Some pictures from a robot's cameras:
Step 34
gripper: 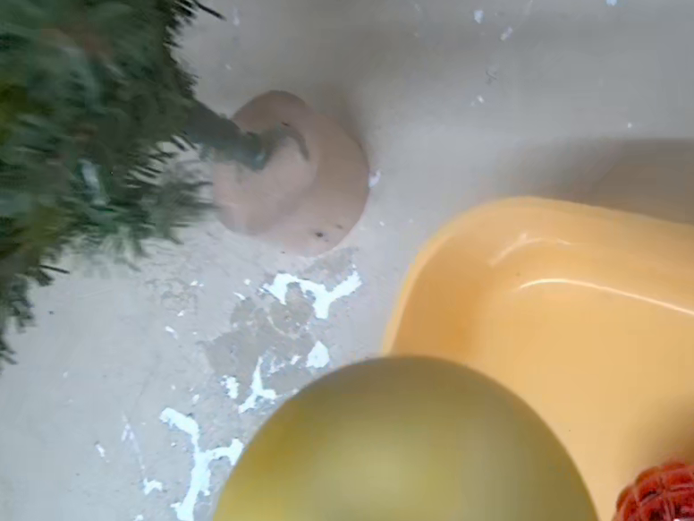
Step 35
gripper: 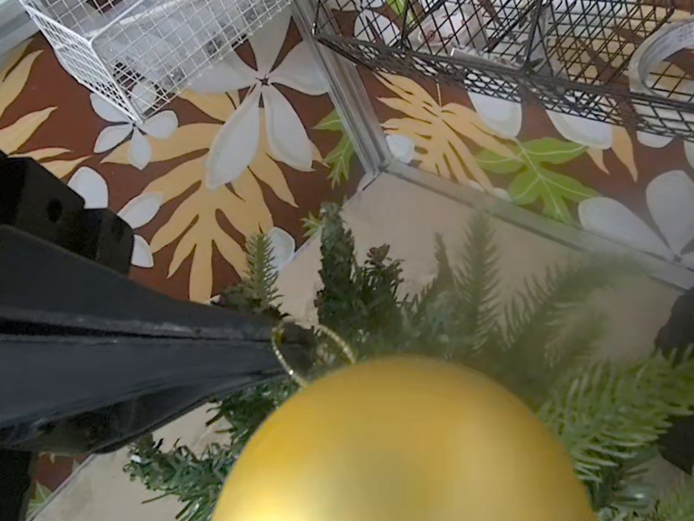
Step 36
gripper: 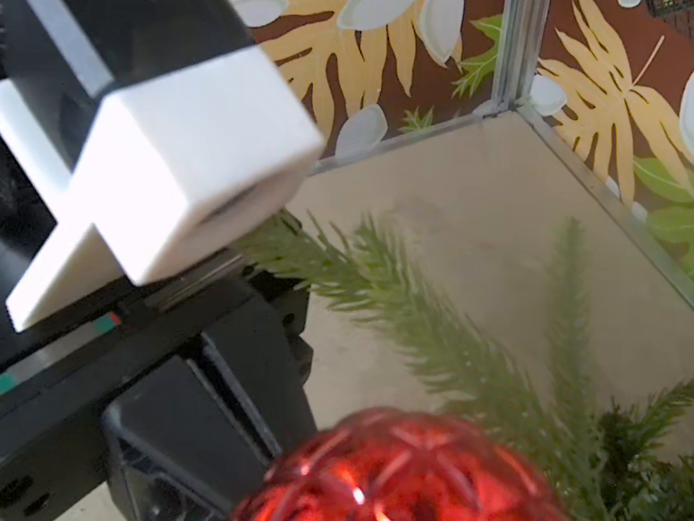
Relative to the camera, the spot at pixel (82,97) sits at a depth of 0.088 m.
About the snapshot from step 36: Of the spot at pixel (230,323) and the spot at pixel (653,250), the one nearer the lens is the spot at pixel (230,323).
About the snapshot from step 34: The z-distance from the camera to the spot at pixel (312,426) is 0.079 m.
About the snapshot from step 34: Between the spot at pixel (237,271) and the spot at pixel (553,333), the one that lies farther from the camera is the spot at pixel (237,271).
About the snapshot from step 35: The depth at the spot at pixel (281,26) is 0.794 m.
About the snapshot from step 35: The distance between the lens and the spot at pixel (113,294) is 0.151 m.
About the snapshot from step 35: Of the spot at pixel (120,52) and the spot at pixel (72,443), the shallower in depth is the spot at pixel (72,443).
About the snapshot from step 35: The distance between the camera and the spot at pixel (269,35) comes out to 0.790 m.
